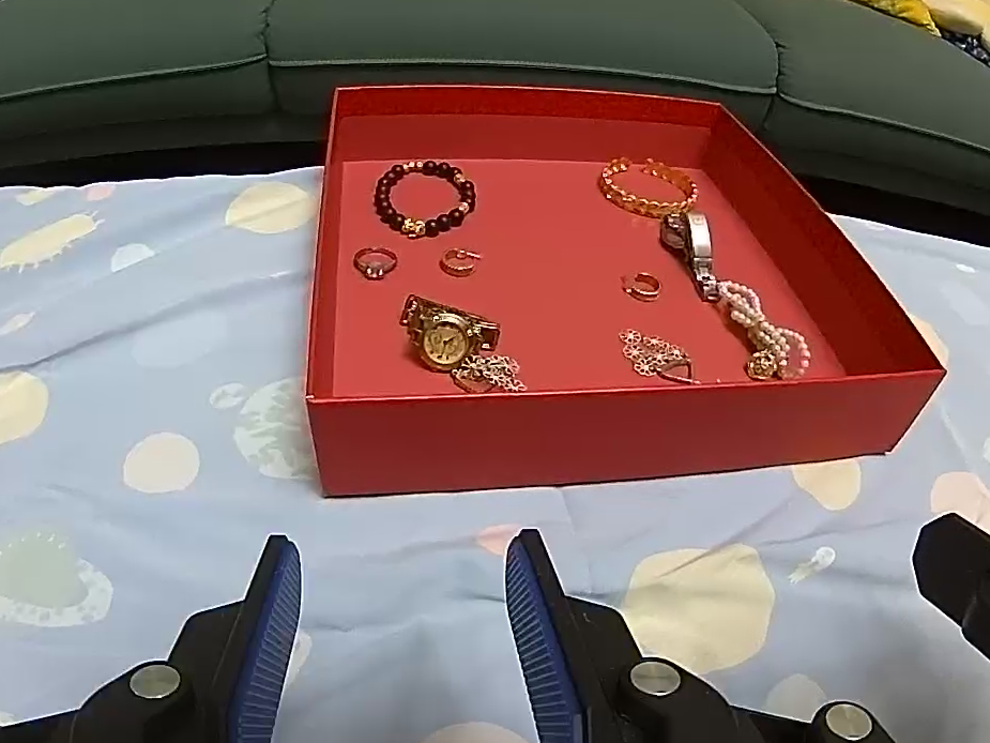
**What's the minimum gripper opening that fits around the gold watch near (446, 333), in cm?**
Approximately 3.4 cm

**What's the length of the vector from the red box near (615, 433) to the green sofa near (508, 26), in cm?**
Approximately 72.1 cm

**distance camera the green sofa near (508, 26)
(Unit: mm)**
Approximately 742 mm

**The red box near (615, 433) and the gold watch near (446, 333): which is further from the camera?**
The gold watch

